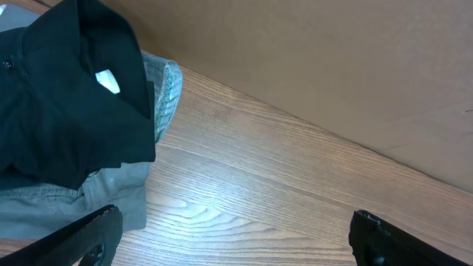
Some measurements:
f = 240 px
> Hey, is the black garment at 60,97 within 0.42 meters of your fingertips right now? Yes or no?
yes
